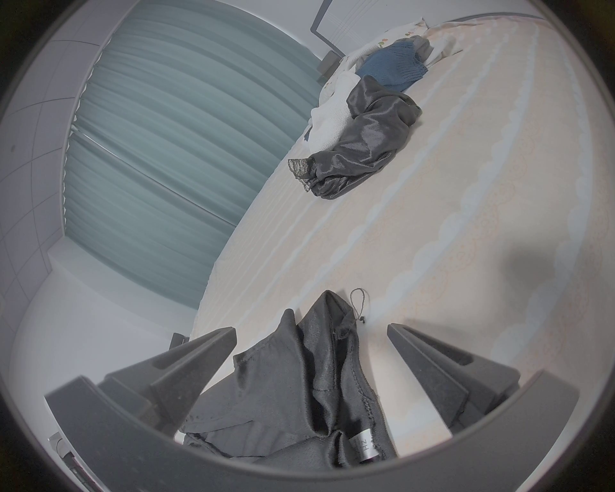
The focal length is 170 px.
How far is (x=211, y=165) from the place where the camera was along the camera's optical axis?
1254 mm

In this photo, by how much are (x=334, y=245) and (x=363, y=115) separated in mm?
173

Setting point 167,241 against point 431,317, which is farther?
point 167,241

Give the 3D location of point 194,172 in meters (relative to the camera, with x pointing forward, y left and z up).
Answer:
(1.245, 1.018, 0.662)

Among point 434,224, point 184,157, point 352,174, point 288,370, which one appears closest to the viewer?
point 434,224

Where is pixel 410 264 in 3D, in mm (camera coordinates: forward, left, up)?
(113, -78, -14)

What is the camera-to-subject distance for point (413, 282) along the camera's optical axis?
10.5 cm

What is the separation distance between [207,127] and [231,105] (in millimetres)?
263

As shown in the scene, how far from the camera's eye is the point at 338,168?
0.701ft

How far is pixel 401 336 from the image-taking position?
7.5cm

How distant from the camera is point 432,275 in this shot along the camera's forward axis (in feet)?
0.31

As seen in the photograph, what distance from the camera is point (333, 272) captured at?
6.92 inches

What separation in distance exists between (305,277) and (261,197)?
0.84 meters

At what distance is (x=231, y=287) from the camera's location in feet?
1.67

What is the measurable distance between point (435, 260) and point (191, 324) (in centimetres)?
277.5

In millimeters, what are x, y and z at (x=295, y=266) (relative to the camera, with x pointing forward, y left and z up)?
(244, 17, -31)

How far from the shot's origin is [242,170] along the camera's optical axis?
1346mm

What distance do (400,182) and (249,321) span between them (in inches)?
12.49

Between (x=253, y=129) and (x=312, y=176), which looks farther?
(x=253, y=129)

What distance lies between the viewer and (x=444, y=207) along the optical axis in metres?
0.11

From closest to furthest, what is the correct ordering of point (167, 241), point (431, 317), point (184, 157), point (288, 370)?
point (431, 317) → point (288, 370) → point (184, 157) → point (167, 241)

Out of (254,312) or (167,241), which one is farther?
(167,241)

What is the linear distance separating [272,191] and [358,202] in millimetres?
587
